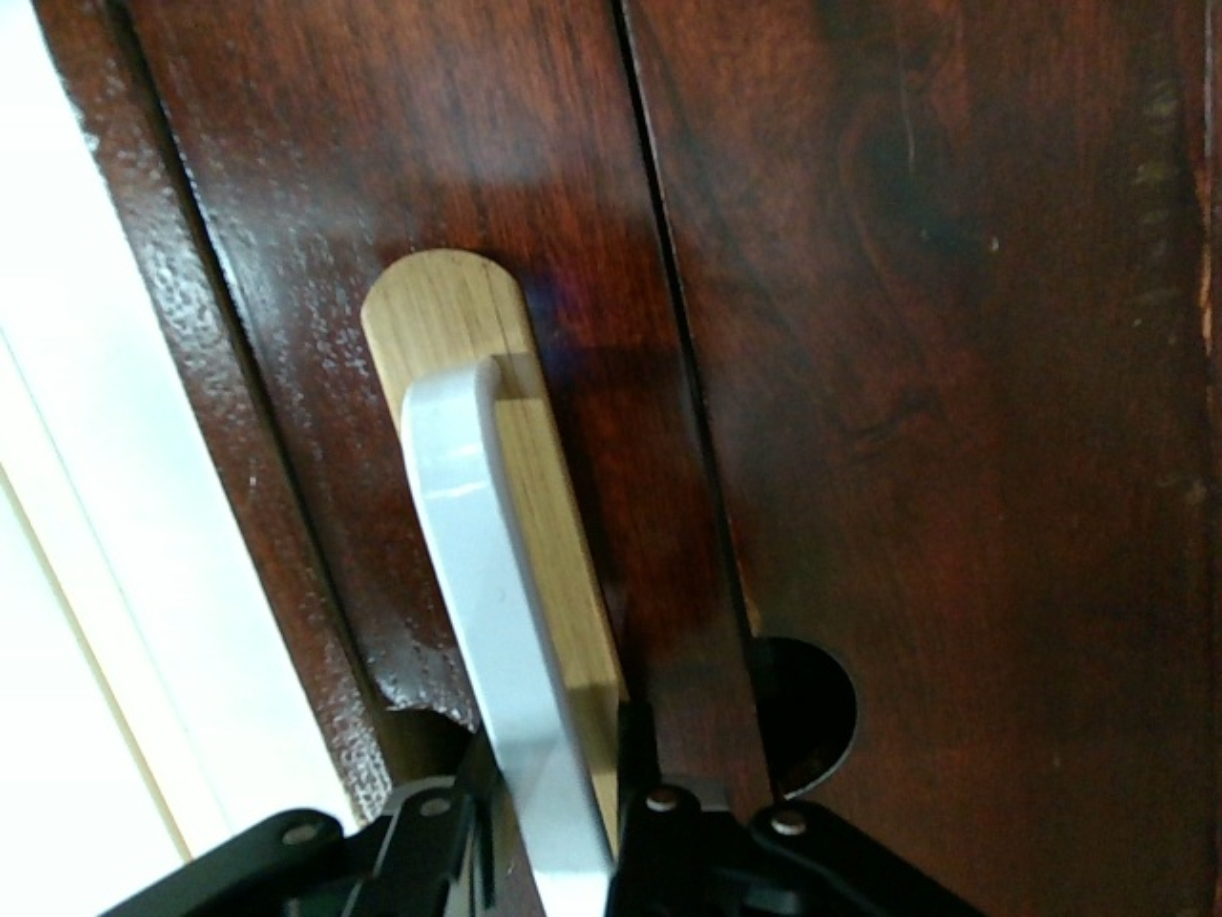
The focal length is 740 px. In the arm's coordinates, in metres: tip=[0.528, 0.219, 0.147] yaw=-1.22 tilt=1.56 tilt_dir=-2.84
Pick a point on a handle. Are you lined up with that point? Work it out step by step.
Handle: at (485, 631)
Where the gripper would land if it went straight down: (561, 707)
Offset right in the picture ~ -0.032 m
Offset up in the picture ~ 0.038 m
Picture right, in the arm's axes = (cos(yaw), sin(yaw)) = (cos(-1.22), sin(-1.22)) = (0.344, -0.939)
Picture up, in the arm's axes = (-sin(yaw), cos(yaw)) = (0.939, 0.344)
Move = offset right * picture right + offset up * picture up = -0.032 * (0.344, -0.939) + 0.038 * (0.939, 0.344) = (0.025, 0.043) m
New position = tip + move = (0.528, 0.219) + (0.025, 0.043) = (0.553, 0.262) m
Distance to move = sqrt(0.025**2 + 0.043**2) = 0.050 m
Lined up (within 0.02 m)? 0.050 >= 0.02, so no
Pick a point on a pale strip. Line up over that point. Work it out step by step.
Pale strip: at (466, 316)
Where the gripper would land if it went straight down: (561, 707)
Offset right in the picture ~ -0.084 m
Offset up in the picture ~ 0.017 m
Picture right, in the arm's axes = (cos(yaw), sin(yaw)) = (cos(-1.22), sin(-1.22)) = (0.344, -0.939)
Picture up, in the arm's axes = (-sin(yaw), cos(yaw)) = (0.939, 0.344)
Move = offset right * picture right + offset up * picture up = -0.084 * (0.344, -0.939) + 0.017 * (0.939, 0.344) = (-0.013, 0.085) m
New position = tip + move = (0.528, 0.219) + (-0.013, 0.085) = (0.515, 0.304) m
Distance to move = sqrt((-0.013)**2 + 0.085**2) = 0.086 m
Lined up before moving (within 0.02 m)? 0.086 >= 0.02, so no
